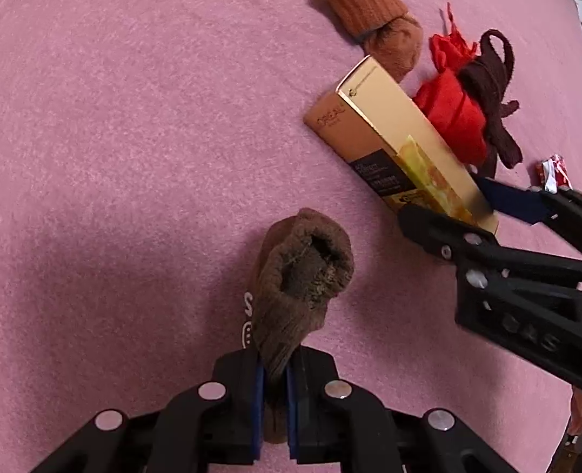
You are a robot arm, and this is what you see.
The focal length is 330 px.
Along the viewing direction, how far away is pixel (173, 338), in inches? 4.8 in
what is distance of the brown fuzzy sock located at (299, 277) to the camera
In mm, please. 96 mm
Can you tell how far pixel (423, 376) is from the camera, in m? 0.171 m
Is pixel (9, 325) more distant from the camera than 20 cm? no
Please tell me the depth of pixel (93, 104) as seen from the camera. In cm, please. 11.3 cm
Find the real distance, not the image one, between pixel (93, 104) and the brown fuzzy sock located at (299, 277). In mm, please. 109 mm
